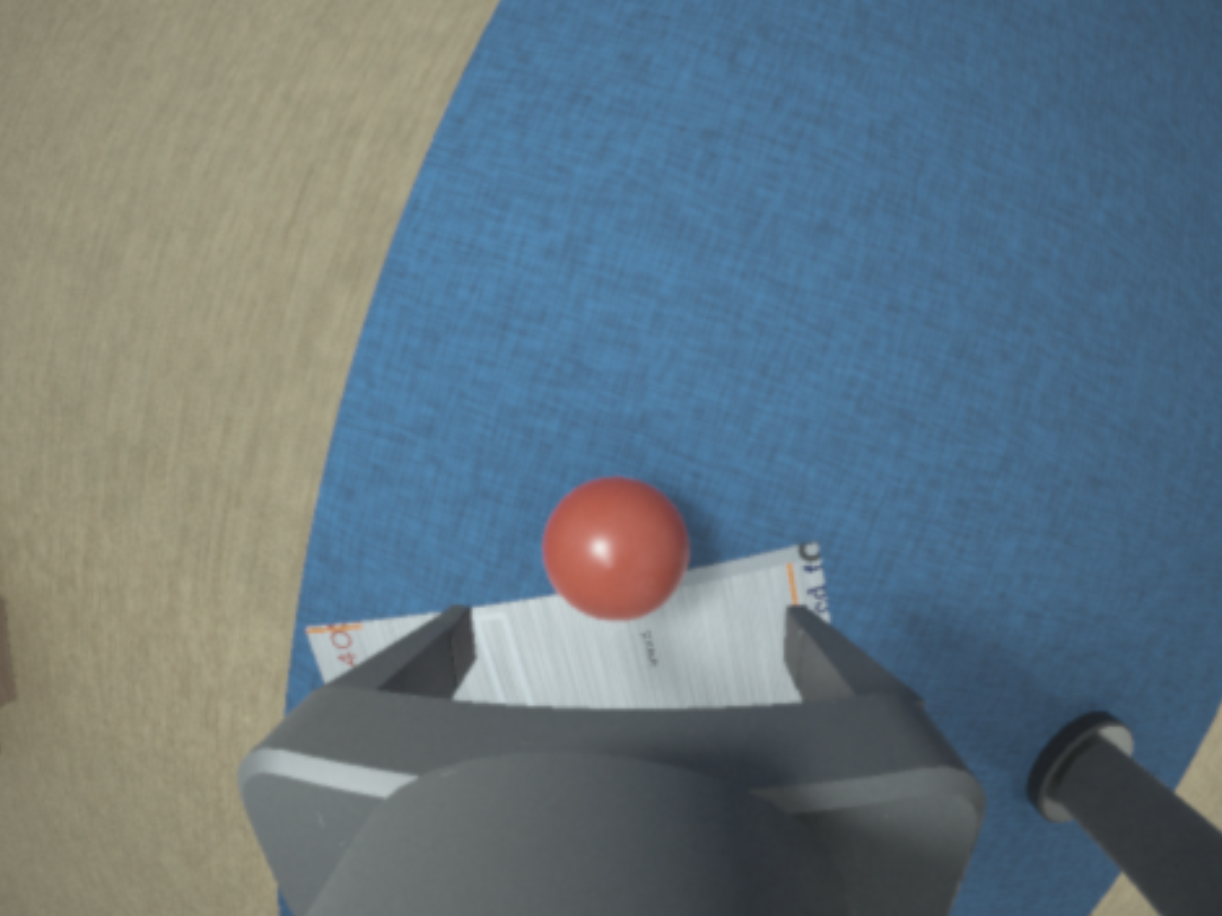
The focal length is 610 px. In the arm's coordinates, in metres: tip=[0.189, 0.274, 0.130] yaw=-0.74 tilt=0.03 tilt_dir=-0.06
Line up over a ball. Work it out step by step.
Ball: pixel (616, 548)
Spot straight below the gripper: (631, 564)
Offset right in the image ≈ -0.005 m
Offset up in the image ≈ 0.006 m
Image right, in the arm's axes = (cos(yaw), sin(yaw)) = (cos(-0.74), sin(-0.74)) = (0.738, -0.674)
Image up, in the arm's axes = (-sin(yaw), cos(yaw)) = (0.674, 0.738)
Move = offset right × image right + offset up × image up = -0.005 × (0.738, -0.674) + 0.006 × (0.674, 0.738) = (0.000, 0.008) m
Target = tip + move = (0.189, 0.274) + (0.000, 0.008) = (0.189, 0.282) m
Distance to move = √(0.000² + 0.008²) = 0.008 m
Lined up before the move (within 0.02 m)? 0.008 < 0.02, so yes
